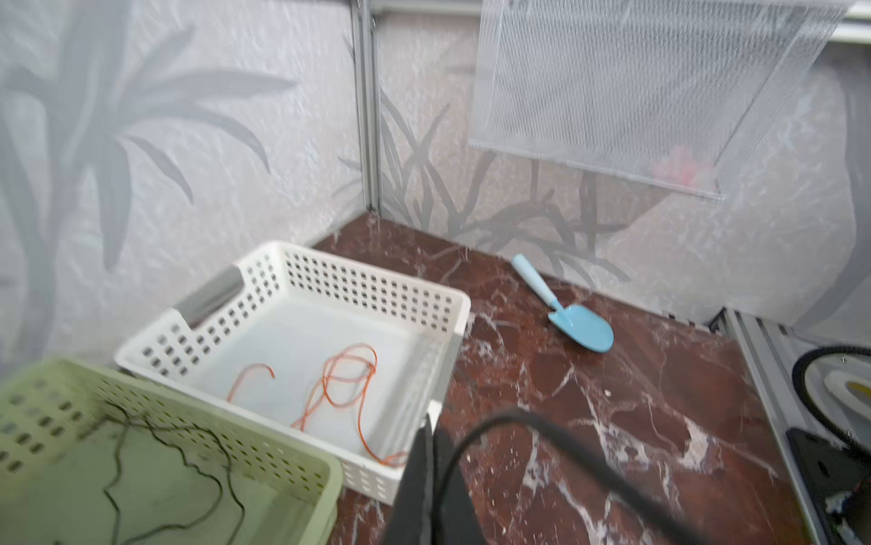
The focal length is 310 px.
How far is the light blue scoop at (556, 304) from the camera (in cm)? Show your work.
Physical size ≈ 17.7 cm
Edge pixels: (518, 274), (611, 348)
Size in pixels = √((611 - 518)² + (348 - 274)²) = 119 px
Depth = focal length · physical size / size in pixels = 310 · 17.7 / 119 = 46.1 cm
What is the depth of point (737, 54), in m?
0.361
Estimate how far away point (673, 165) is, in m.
0.395
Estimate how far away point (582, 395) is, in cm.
38.0
